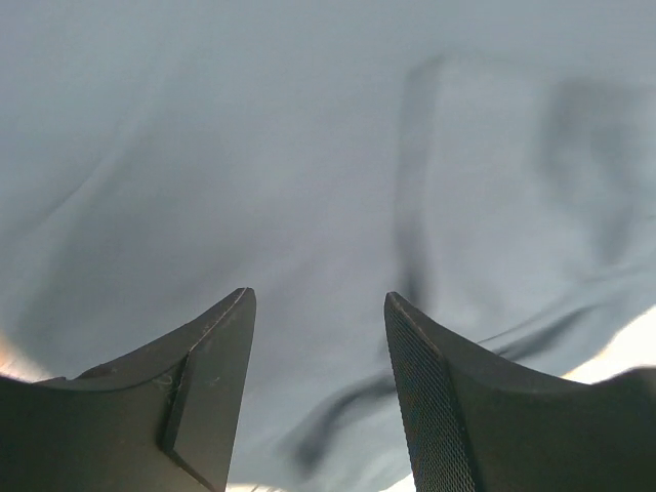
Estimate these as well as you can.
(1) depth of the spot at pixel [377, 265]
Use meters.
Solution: Around 0.249 m.
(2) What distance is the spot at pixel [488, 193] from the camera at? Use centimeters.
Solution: Around 26.1 cm.
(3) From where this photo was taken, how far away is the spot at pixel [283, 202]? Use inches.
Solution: Around 8.8 in.
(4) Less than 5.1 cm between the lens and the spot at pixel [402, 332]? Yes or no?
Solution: No.
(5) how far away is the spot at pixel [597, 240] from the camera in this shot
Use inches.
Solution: Around 11.8 in.
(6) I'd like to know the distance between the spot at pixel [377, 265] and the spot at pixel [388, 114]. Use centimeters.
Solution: Around 9.0 cm.
